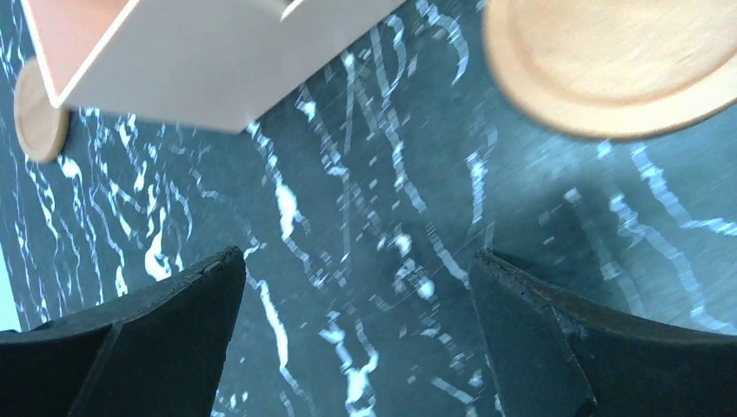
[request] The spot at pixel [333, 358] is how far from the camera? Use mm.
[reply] 191 millimetres
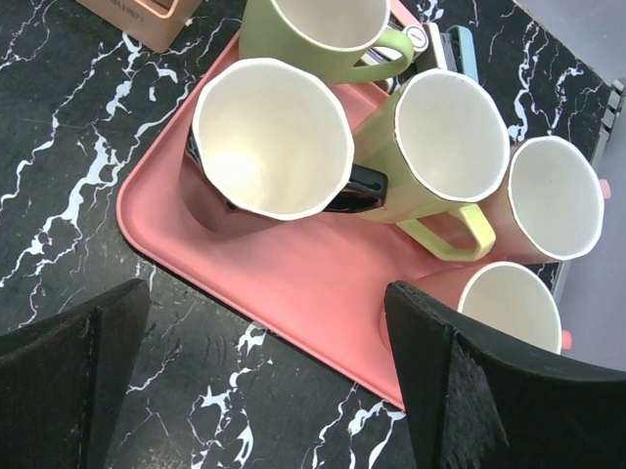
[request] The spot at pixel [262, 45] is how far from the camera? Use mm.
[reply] 260 millimetres
